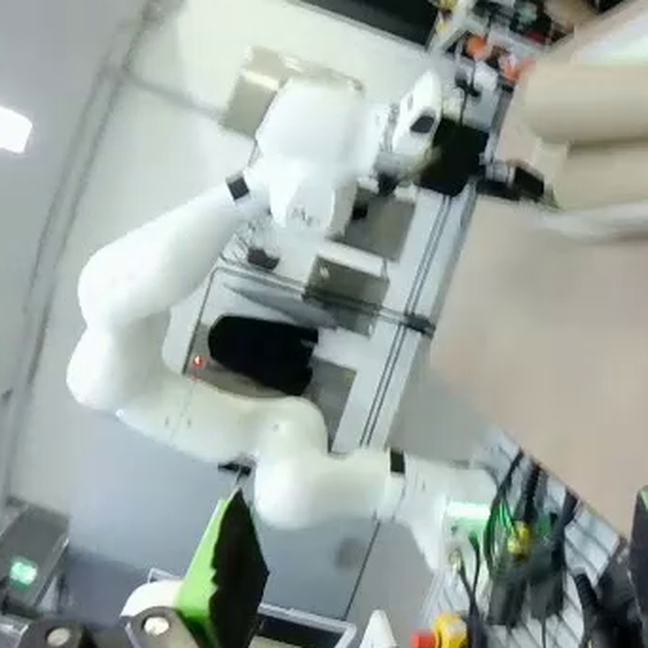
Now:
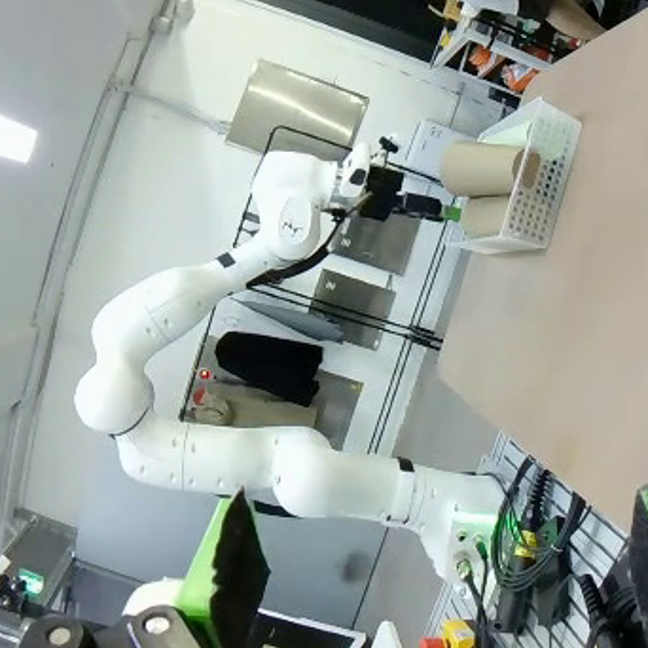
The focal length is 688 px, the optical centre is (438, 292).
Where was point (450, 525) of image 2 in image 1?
[441, 518]
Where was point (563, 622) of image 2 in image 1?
[557, 615]
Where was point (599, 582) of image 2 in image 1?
[595, 579]
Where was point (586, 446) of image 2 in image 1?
[581, 440]
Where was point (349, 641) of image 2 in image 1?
[341, 631]
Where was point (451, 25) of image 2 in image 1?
[447, 13]
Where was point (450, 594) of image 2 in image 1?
[442, 584]
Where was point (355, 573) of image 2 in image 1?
[348, 559]
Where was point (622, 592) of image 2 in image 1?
[618, 589]
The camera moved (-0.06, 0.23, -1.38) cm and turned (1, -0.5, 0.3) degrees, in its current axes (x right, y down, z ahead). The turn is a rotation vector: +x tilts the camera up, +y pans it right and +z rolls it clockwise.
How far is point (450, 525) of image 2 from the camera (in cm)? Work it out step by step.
Same point in image 1: (441, 518)
Lens distortion: too large to triangulate
Depth by eye ≈ 104.7 cm
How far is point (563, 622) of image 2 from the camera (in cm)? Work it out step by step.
Same point in image 1: (557, 615)
Lens distortion: too large to triangulate
Depth by eye ≈ 82.6 cm
